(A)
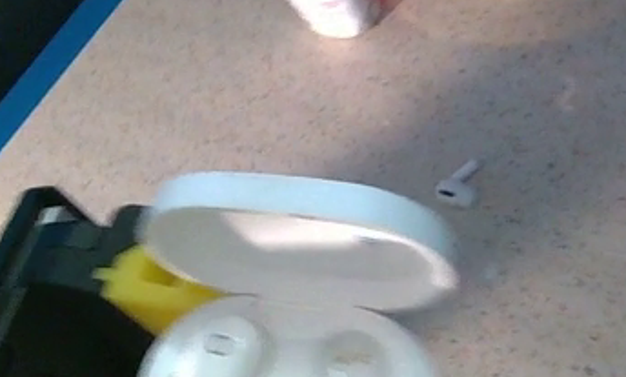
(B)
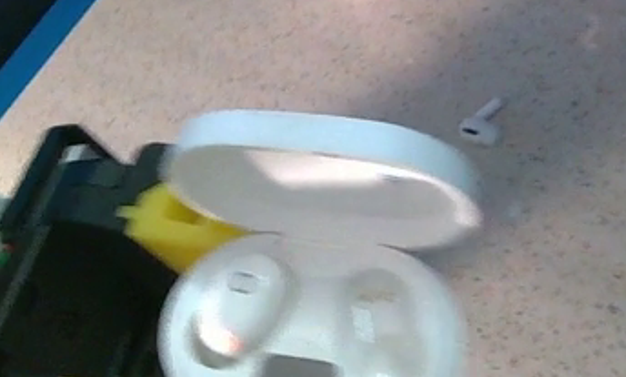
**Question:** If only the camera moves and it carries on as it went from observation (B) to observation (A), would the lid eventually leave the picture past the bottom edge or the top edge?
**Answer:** the bottom edge

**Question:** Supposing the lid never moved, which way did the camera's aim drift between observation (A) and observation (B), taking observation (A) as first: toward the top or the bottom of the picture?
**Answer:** the bottom

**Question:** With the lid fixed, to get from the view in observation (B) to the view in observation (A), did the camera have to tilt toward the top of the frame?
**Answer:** yes

